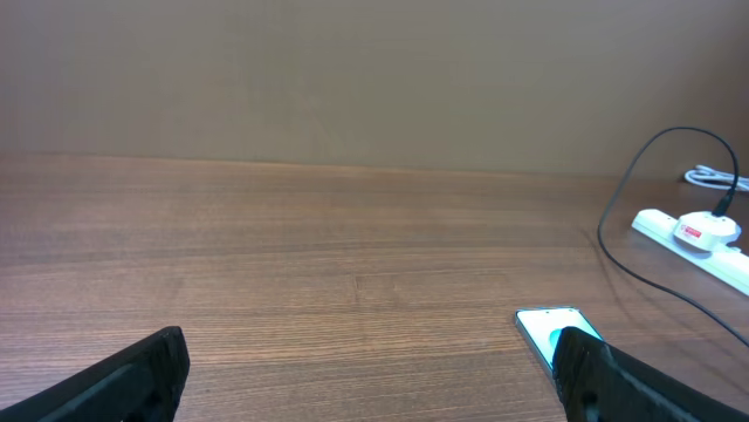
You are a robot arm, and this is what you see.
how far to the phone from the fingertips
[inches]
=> 11.8 inches
